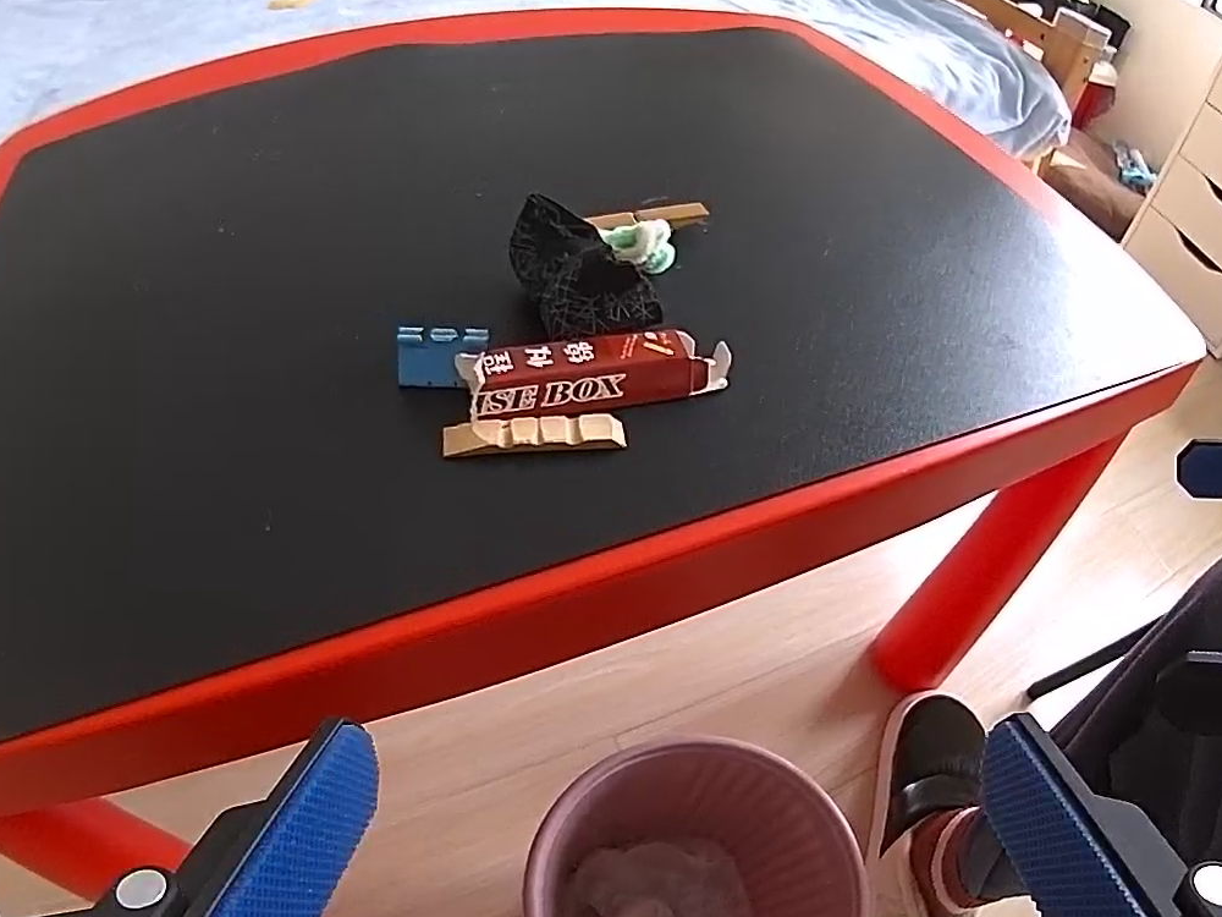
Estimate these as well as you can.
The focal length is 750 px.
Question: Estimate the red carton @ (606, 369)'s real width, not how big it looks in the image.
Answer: Approximately 2.6 cm.

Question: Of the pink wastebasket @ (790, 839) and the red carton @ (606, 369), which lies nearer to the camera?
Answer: The red carton.

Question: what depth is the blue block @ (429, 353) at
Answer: Approximately 24.2 cm.

